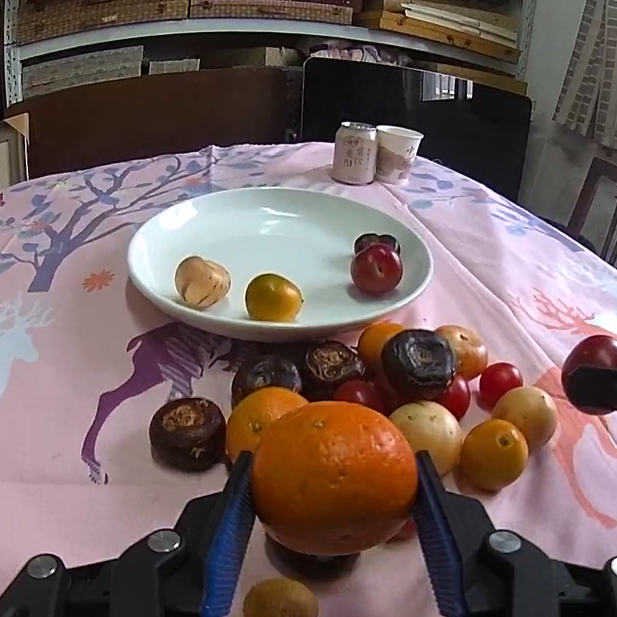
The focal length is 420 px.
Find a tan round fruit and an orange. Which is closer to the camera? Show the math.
Tan round fruit: pixel (530, 410), depth ≈ 21.8 cm
Orange: pixel (333, 468), depth ≈ 9.5 cm
Depths: 9.5 < 21.8
Answer: orange
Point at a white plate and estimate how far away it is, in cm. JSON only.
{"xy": [295, 234], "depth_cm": 41.1}
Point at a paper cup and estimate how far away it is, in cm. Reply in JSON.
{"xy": [397, 145], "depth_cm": 56.7}
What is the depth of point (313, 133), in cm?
118.1
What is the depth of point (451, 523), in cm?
8.4
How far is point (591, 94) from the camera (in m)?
1.099
